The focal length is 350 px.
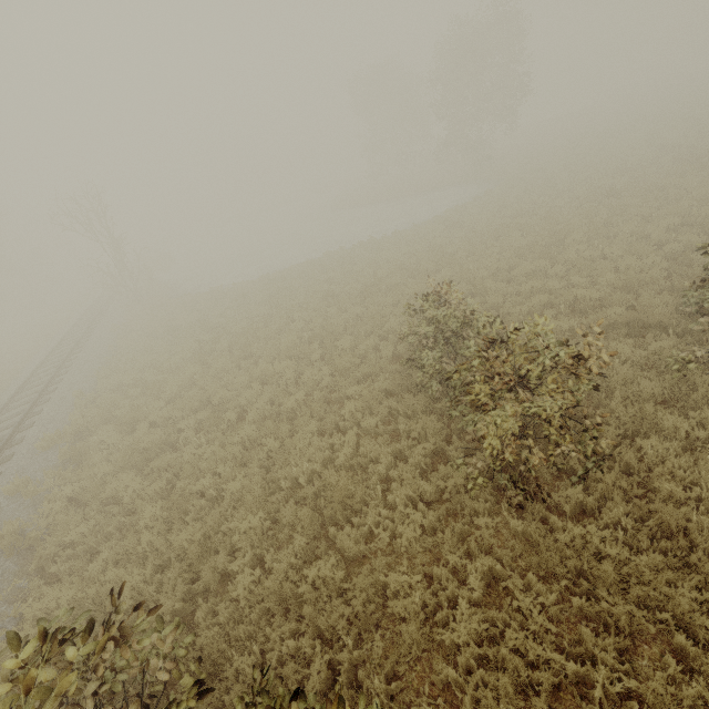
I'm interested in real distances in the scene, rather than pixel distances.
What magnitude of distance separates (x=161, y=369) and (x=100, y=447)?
4.25 metres

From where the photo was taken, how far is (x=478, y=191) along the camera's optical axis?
2744 centimetres

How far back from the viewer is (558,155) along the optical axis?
26766 millimetres

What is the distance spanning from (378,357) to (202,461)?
5.37m

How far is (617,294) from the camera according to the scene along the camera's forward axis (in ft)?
30.1

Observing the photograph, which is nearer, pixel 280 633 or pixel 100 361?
pixel 280 633

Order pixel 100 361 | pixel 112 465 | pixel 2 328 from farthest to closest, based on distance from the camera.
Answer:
pixel 2 328
pixel 100 361
pixel 112 465

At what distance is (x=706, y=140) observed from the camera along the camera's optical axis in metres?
18.9

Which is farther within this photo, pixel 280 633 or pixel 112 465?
pixel 112 465

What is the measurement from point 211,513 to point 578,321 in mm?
9386

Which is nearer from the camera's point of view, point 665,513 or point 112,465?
point 665,513

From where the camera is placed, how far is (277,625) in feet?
17.1

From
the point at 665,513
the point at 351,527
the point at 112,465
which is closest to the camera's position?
the point at 665,513

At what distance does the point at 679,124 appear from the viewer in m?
23.3

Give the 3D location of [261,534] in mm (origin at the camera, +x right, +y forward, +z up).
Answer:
(-1661, 6367, -3233)

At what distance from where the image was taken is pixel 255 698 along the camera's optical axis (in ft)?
9.78

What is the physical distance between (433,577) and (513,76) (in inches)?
1365

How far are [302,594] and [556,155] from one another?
33.0 m

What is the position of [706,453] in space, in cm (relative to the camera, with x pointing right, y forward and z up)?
(496, 500, -140)

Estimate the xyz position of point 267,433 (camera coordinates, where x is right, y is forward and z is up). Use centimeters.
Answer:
(-210, 857, -191)
